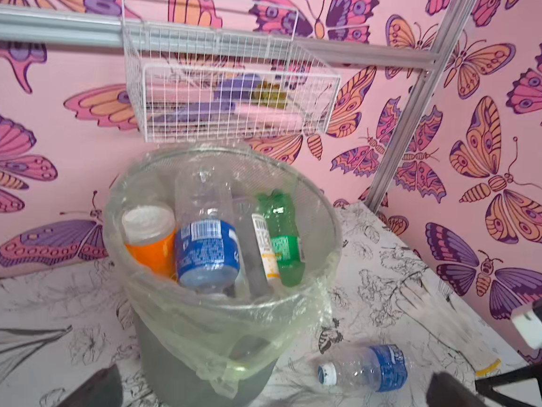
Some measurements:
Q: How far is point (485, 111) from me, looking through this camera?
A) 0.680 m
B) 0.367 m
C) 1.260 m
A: A
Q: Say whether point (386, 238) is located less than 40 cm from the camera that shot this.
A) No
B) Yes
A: A
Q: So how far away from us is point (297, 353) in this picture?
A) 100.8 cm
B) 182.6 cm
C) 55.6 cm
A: C
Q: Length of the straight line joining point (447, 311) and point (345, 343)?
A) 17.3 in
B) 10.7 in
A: B
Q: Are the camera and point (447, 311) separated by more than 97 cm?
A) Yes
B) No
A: B
